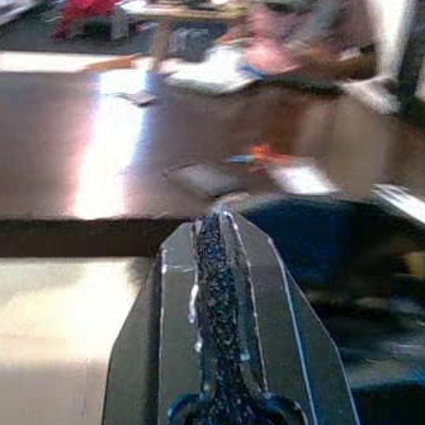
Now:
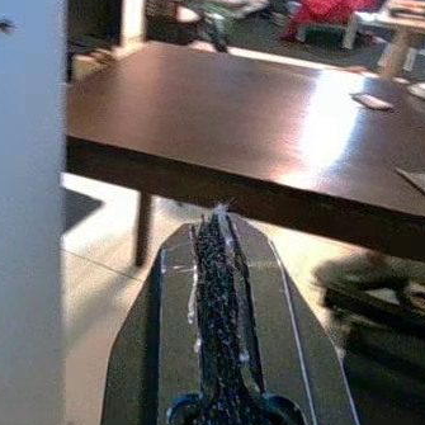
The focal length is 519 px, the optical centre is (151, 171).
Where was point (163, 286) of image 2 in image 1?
on the gripper
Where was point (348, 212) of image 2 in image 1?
[121, 232]
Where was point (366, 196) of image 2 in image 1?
[135, 210]
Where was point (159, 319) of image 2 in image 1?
on the gripper
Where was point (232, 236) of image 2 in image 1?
on the gripper
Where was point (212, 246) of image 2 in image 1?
on the gripper
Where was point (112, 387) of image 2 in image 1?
on the gripper
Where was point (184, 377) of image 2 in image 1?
on the gripper
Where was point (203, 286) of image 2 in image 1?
on the gripper
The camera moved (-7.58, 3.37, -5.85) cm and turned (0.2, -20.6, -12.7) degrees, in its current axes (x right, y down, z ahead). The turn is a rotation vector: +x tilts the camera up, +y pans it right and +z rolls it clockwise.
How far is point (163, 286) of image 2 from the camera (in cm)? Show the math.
Same point in image 1: it moves with the camera, so can't triangulate
Depth by eye ≈ 8.5 cm
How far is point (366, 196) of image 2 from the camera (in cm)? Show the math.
Same point in image 1: (135, 210)
Lens distortion: small
Corrected for the turn = (135, 210) rotated by (-0.2, 20.6, 12.7) degrees = (317, 231)
Disparity in x = 317 - 366 = -49 px
Pixels from centre = 317 - 151 = 166 px
Depth = (focal length · move right - pixels from centre · move ahead) / disparity = (519 · (-7.58) - 166 · (-5.85)) / (-49) = (-3934.02 - (-971.1)) / (-49) = -2962.92 / (-49) = 60.5 cm
